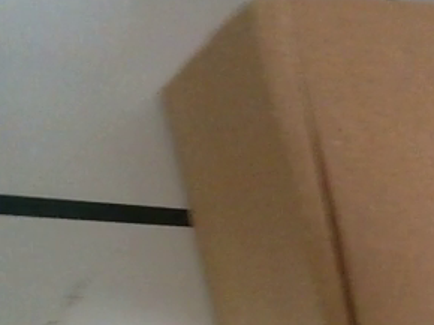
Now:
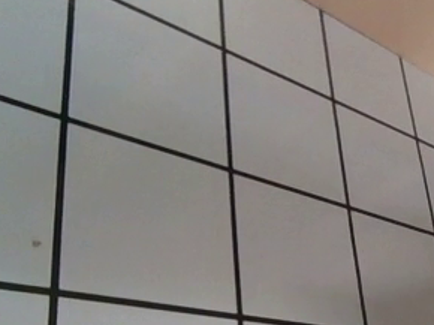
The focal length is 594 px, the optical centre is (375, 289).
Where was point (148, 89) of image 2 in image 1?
out of view
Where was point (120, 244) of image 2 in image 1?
out of view
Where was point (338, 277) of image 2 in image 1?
out of view
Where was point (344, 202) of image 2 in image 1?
out of view
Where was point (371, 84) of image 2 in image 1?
out of view
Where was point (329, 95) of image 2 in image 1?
out of view
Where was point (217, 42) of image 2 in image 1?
out of view
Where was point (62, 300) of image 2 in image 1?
out of view
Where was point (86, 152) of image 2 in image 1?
out of view
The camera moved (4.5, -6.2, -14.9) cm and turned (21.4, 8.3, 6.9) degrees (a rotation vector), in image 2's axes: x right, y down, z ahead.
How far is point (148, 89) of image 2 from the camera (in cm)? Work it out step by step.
In image 1: out of view, so can't triangulate
Depth by eye ≈ 35.7 cm
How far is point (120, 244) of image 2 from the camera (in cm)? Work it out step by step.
In image 1: out of view, so can't triangulate
Depth by eye ≈ 30.8 cm
